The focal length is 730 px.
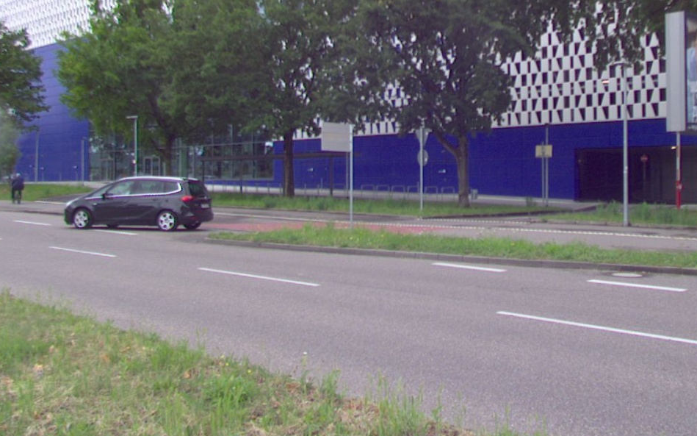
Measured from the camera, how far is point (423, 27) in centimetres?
2761

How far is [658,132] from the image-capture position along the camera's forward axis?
3843 cm

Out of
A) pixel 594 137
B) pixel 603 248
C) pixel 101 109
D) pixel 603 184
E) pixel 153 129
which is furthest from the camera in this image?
pixel 603 184

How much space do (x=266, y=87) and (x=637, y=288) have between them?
29.1 m

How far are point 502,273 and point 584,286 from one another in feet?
5.49

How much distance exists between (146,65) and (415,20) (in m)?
15.7

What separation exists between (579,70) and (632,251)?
29.7 meters

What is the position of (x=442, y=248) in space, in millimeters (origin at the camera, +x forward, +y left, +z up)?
(14382, -1866, -588)

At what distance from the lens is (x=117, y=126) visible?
44.4m

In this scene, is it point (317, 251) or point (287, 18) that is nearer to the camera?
point (317, 251)

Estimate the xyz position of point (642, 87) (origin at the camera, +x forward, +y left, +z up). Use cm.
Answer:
(3906, -1631, 701)

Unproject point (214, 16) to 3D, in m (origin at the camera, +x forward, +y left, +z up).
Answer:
(38.93, 7.06, 10.40)

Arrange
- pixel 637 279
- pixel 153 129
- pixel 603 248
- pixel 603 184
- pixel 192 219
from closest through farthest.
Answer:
pixel 637 279 → pixel 603 248 → pixel 192 219 → pixel 153 129 → pixel 603 184

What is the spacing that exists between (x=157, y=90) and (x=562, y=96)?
23.9 meters

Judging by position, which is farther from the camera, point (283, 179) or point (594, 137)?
point (283, 179)

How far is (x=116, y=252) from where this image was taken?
16024mm

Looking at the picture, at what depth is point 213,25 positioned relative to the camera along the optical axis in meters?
36.0

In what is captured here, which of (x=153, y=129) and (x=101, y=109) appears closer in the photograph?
(x=101, y=109)

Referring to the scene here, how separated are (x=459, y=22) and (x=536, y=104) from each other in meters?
27.8

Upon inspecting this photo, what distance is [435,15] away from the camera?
27308 millimetres

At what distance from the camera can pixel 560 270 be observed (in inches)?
493

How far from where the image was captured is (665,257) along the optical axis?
1306 cm

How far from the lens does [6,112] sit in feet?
204
